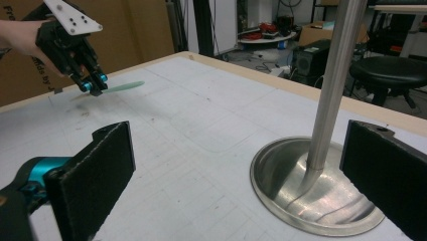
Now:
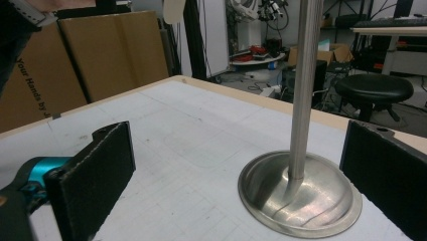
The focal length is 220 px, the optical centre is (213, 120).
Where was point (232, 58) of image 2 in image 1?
[240, 36]
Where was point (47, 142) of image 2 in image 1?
[48, 117]
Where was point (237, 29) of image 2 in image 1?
[247, 5]
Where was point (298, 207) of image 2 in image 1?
[315, 200]
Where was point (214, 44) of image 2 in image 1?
[222, 20]
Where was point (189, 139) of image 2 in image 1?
[197, 120]
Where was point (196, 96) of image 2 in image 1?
[204, 74]
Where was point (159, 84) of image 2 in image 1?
[165, 60]
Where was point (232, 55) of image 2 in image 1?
[240, 33]
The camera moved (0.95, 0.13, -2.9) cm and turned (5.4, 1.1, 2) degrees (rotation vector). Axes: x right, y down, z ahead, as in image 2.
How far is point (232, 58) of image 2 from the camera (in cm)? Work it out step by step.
In image 1: (240, 36)
Lens distortion: small
Corrected for the turn = (240, 36) rotated by (-5.4, -1.1, -2) degrees = (232, 58)
Parallax in x = 232 − 232 = 0 px, too small to triangulate
Depth by eye ≈ 325.1 cm
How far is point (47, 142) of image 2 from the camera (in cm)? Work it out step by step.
In image 1: (48, 117)
Lens distortion: small
Corrected for the turn = (48, 117) rotated by (-5.4, -1.1, -2) degrees = (41, 144)
Parallax in x = 41 − 47 = -6 px, too small to triangulate
Depth by eye ≈ 47.1 cm
